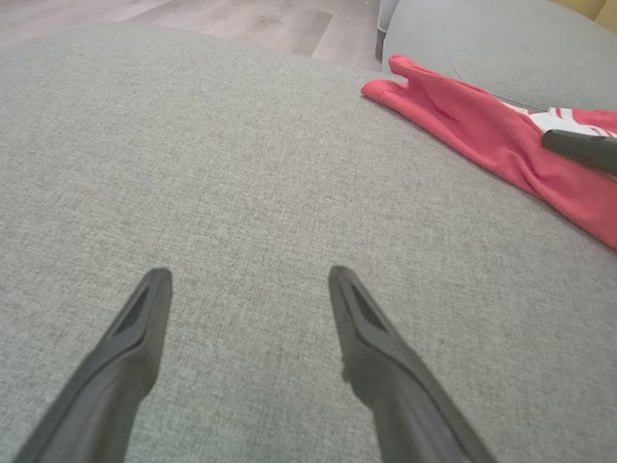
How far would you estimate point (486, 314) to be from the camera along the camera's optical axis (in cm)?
17.4

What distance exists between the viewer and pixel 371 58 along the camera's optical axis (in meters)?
1.721

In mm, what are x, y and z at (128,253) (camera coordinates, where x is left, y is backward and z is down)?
(74, -155, 9)

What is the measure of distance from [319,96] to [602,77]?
552 millimetres

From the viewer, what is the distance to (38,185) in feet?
0.560

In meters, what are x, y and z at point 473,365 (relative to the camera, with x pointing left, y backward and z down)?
(-0.061, -0.155, 0.050)

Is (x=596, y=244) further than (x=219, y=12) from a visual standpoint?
No

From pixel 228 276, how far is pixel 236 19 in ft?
6.254

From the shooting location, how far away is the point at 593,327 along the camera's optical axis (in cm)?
18.1

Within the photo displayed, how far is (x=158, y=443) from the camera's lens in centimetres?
11.3

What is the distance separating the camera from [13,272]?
0.138m

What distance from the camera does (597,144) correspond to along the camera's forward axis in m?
0.224

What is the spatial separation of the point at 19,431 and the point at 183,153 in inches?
5.82

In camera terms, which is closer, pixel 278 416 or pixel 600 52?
pixel 278 416

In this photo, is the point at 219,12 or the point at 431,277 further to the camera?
the point at 219,12

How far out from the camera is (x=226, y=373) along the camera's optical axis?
0.433 feet

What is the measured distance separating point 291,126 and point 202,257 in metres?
0.124
